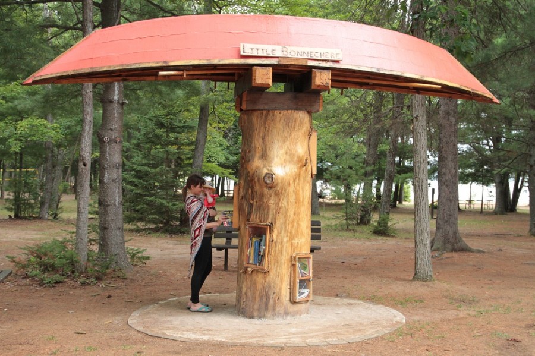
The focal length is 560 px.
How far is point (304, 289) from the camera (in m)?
7.047
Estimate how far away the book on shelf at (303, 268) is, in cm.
704.3
